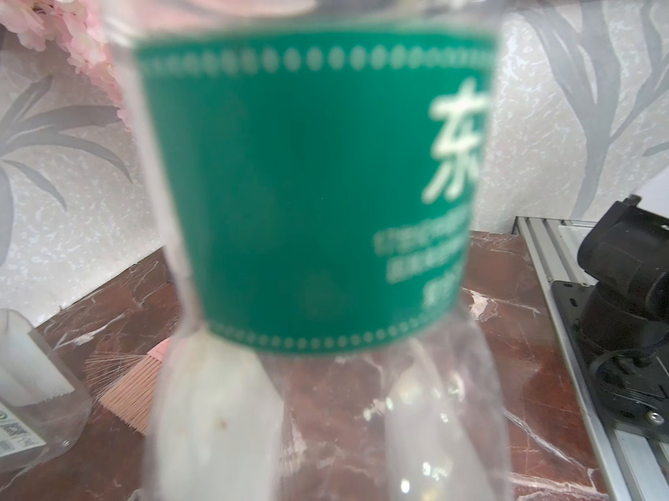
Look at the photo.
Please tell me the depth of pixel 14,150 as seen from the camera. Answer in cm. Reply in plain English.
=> The depth of pixel 14,150 is 41.4 cm.
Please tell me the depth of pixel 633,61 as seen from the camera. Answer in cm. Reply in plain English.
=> The depth of pixel 633,61 is 43.4 cm.
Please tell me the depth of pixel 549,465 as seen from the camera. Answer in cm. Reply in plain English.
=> The depth of pixel 549,465 is 24.2 cm.
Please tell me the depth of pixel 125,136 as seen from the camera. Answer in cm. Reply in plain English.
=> The depth of pixel 125,136 is 55.9 cm.
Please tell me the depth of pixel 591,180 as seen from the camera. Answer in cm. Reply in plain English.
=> The depth of pixel 591,180 is 52.6 cm.
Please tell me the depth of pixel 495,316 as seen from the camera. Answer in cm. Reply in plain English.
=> The depth of pixel 495,316 is 38.1 cm.
